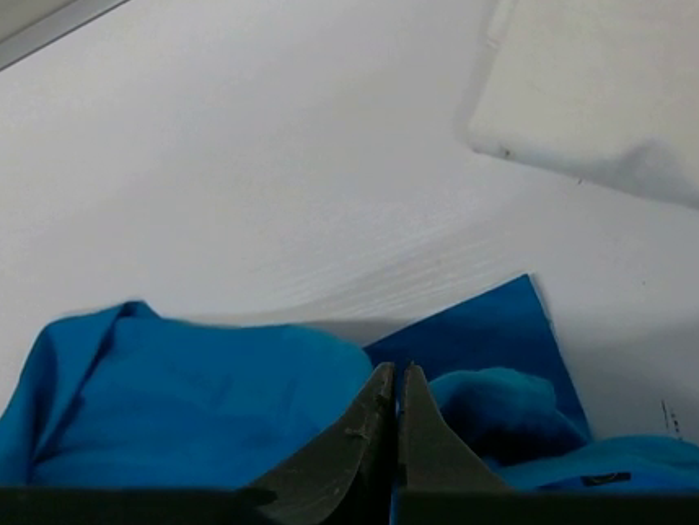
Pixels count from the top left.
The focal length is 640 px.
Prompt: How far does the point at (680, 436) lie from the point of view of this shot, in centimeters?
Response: 28.4 centimeters.

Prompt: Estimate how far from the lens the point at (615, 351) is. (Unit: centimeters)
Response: 30.3 centimeters.

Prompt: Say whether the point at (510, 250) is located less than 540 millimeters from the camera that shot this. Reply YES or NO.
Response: YES.

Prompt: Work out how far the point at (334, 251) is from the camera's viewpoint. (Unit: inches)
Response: 15.2 inches.

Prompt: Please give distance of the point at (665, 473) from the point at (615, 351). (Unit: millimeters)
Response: 73 millimeters.

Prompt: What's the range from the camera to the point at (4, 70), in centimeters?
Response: 55.0 centimeters.

